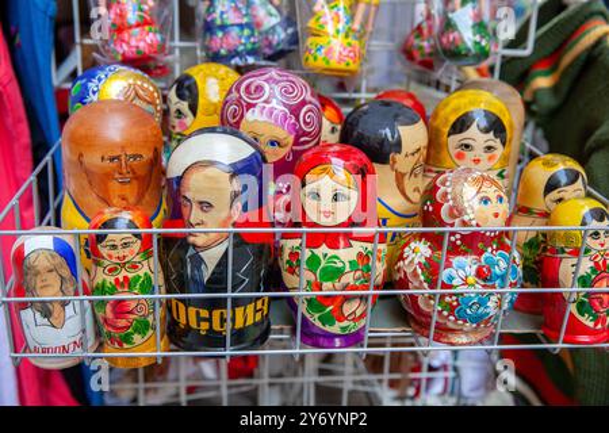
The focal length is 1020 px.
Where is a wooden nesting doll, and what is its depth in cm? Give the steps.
Location: (215, 257)
Edge pixels: (215, 127), (218, 349)
Span in pixels = √((218 - 215)² + (349 - 127)²) = 222 px
True span ≈ 16.8 cm
Distance = focal length · true span / span in pixels = 1020 · 16.8 / 222 = 77.2 cm
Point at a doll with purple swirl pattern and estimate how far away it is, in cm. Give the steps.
Location: (275, 117)
Edge pixels: (252, 72), (287, 191)
Span in pixels = √((287 - 252)² + (191 - 72)²) = 124 px
True span ≈ 10.4 cm
Distance = focal length · true span / span in pixels = 1020 · 10.4 / 124 = 85.5 cm
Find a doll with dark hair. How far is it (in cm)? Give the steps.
Location: (391, 158)
Edge pixels: (379, 100), (390, 267)
Span in pixels = √((390 - 379)² + (267 - 100)²) = 167 px
True span ≈ 14.0 cm
Distance = focal length · true span / span in pixels = 1020 · 14.0 / 167 = 85.5 cm
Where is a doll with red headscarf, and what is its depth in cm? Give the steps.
Location: (333, 251)
Edge pixels: (333, 345), (336, 145)
Span in pixels = √((336 - 333)² + (345 - 145)²) = 200 px
True span ≈ 15.5 cm
Distance = focal length · true span / span in pixels = 1020 · 15.5 / 200 = 79.0 cm
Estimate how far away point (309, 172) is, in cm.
78.3
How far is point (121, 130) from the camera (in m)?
0.787
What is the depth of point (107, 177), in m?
0.798
